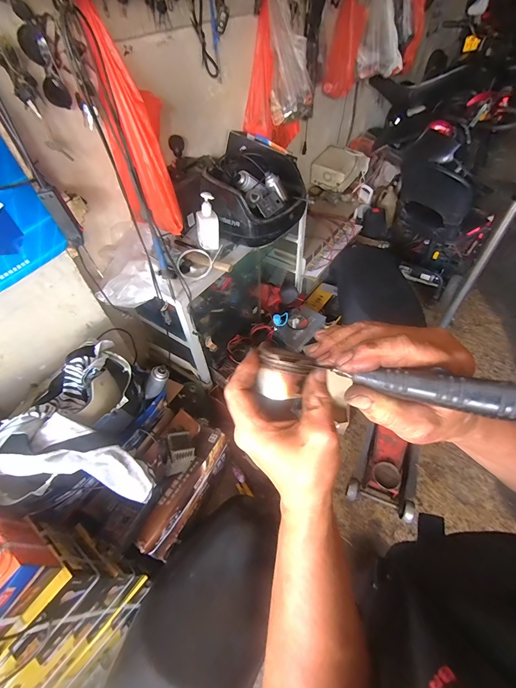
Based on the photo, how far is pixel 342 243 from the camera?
5.524ft

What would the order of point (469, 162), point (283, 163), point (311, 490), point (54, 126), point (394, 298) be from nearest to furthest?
point (311, 490) < point (54, 126) < point (283, 163) < point (394, 298) < point (469, 162)

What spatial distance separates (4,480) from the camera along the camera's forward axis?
0.661 meters

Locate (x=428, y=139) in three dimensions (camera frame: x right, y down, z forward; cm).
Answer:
(76.3, -91.6, 135.9)

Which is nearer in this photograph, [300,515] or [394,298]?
[300,515]

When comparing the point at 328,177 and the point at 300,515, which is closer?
the point at 300,515

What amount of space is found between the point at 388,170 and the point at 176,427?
230.0 centimetres

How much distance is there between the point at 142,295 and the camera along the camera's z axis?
907mm

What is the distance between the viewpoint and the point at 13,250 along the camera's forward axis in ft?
2.201

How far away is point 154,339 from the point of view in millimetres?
1227

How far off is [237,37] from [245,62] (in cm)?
7.9

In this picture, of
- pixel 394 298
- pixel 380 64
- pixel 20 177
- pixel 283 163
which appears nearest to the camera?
pixel 20 177

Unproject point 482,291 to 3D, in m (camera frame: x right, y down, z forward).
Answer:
(1.417, -0.332, 1.916)

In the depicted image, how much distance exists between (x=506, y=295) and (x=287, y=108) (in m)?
1.698

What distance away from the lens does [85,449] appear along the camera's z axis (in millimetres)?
645

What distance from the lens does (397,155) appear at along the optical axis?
157.3cm

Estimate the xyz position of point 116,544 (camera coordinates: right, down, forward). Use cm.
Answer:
(-35.7, 50.6, 76.7)

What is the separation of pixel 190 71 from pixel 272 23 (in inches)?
15.77

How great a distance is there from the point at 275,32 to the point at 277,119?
0.256m

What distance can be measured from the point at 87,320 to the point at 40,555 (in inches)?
23.18

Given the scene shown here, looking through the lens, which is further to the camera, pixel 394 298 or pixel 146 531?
pixel 394 298

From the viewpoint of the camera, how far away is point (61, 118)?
0.743 m

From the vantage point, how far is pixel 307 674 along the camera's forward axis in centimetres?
22.7
